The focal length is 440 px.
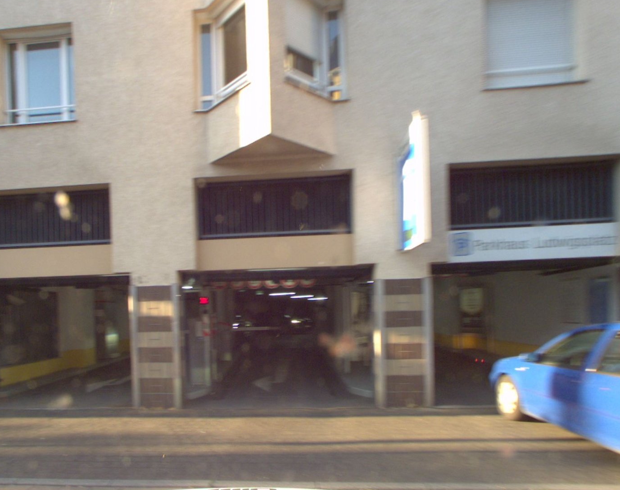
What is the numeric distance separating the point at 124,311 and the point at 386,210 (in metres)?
11.9

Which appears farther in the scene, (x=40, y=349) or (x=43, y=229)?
(x=40, y=349)

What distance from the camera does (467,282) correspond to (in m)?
14.3

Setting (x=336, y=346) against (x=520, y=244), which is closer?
(x=520, y=244)

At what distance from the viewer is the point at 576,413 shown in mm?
4914

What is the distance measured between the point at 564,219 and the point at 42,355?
13122 millimetres

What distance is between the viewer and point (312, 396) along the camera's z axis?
784cm

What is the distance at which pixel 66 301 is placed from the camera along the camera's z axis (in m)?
11.2

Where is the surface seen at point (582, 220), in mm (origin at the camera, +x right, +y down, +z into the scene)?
(4985, -339, 9427)

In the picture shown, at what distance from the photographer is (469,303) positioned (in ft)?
44.3

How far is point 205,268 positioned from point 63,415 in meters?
3.30

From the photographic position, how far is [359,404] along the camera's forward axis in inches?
279

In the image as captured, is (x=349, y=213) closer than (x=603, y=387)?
No

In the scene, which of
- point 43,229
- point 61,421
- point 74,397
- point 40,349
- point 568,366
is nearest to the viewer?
point 568,366

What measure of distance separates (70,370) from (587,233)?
37.2 ft

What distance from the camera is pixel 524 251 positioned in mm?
7619

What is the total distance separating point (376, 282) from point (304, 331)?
23926 mm

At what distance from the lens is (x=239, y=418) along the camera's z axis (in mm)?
6709

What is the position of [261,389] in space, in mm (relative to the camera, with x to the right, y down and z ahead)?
(-981, 2823, 8340)

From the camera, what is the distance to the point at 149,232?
7075 mm

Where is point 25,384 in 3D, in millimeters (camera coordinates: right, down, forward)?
(-6231, 2942, 8358)

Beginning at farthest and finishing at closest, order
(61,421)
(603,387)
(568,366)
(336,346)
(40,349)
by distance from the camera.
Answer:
(336,346), (40,349), (61,421), (568,366), (603,387)

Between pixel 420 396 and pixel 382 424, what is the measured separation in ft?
4.13
